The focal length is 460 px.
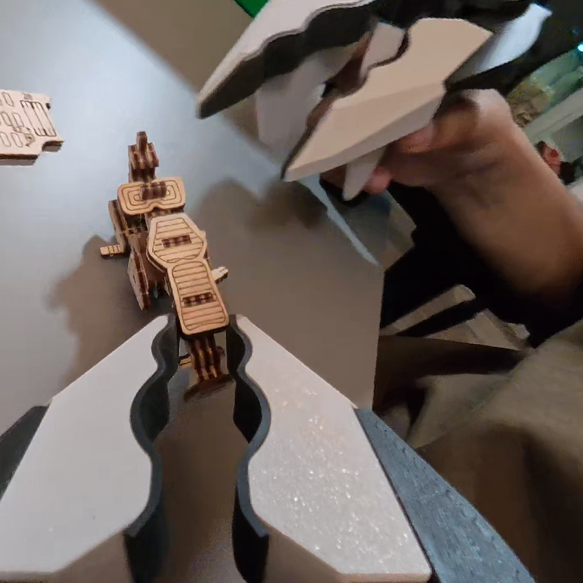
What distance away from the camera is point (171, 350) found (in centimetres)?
11.7

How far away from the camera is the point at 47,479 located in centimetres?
6.7

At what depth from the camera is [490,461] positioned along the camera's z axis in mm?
229

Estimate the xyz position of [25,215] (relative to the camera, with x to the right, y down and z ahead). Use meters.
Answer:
(-0.095, -0.026, 0.153)

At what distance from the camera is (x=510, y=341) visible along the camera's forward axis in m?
1.997

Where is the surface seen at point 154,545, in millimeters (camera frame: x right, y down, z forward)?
(-22, 42, 66)

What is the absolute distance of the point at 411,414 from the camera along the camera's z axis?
280 mm

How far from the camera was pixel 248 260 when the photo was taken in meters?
0.236

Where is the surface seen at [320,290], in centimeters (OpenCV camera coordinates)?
(1.3, 0.3, 27.3)

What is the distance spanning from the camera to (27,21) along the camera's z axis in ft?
0.655

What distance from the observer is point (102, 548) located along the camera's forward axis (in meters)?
0.058

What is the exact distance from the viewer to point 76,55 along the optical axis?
21.2cm
